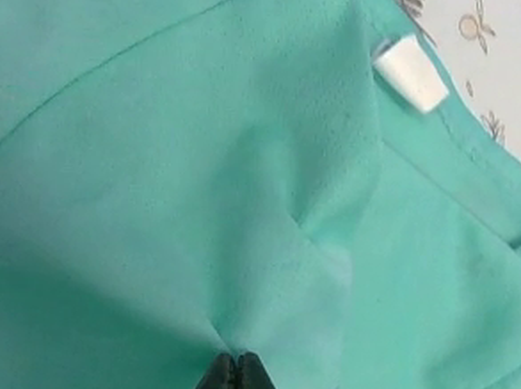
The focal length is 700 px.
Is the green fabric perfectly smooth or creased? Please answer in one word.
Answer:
Creased
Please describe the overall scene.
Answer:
A piece of green fabric with visible seams and folds fills most of the view, with a small white tag near its upper right edge. Part of a pale surface with a brownish printed pattern is visible in the upper right corner. The dark tips of a gripper appear at the bottom, close to the fabric.
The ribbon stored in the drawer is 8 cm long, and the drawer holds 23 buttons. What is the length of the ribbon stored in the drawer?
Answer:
The ribbon stored in the drawer is 8 cm long.
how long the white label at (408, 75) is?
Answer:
around 2.7 cm
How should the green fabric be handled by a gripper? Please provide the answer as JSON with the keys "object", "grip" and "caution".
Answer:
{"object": "green fabric", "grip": "pinch a fold gently between the fingertips", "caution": "lift slowly and avoid pulling on the attached tag"}
